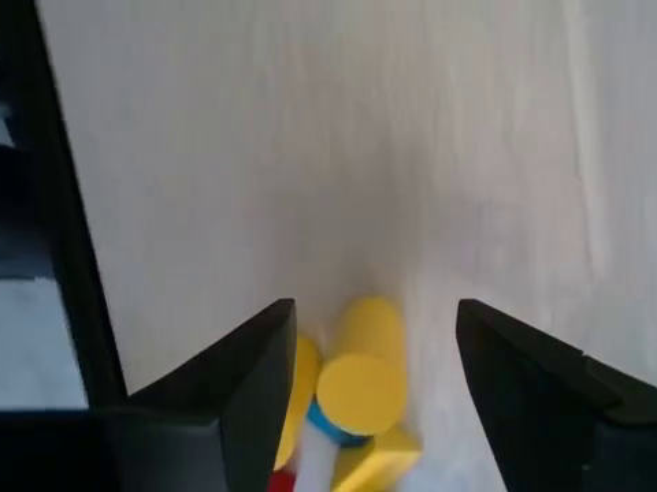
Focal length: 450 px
The approach depth from the fingertips to the yellow cylinder located at (362, 376) is about 3.0cm.
Pointing the fingers straight at the yellow cylinder located at (362, 376) calls for a shift of 0.2cm left and 3.9cm down.
